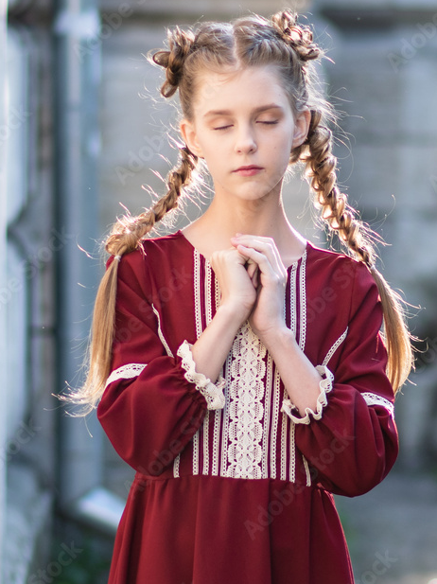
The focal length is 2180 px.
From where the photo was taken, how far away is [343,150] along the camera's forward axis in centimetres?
1216

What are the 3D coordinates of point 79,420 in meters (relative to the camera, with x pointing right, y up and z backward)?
(-0.57, -0.53, -8.92)

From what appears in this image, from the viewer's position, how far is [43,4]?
8642 millimetres

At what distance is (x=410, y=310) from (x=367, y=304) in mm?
8327

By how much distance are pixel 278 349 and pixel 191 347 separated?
17 centimetres

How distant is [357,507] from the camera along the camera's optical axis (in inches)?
450

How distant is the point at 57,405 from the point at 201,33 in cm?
514

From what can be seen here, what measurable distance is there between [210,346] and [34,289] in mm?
4906

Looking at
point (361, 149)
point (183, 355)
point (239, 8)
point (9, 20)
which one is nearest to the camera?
point (183, 355)

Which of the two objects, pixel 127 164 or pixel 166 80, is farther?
pixel 127 164

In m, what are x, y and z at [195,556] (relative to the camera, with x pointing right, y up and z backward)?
(-0.04, -0.47, -3.91)

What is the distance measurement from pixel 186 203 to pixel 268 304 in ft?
17.0

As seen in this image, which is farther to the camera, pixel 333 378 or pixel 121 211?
pixel 121 211

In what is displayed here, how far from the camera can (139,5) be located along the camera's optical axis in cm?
944

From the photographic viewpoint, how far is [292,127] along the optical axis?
3.96m

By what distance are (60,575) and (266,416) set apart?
4841 mm

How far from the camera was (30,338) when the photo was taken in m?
8.76

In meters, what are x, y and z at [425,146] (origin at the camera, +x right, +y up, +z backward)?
(1.19, 0.84, -12.57)

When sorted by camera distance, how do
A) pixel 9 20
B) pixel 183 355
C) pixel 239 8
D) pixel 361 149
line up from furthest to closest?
pixel 361 149, pixel 239 8, pixel 9 20, pixel 183 355

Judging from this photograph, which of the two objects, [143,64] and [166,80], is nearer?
[166,80]

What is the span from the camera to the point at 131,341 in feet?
13.4

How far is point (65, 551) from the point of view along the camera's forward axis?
29.3ft

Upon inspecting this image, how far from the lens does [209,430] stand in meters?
4.04
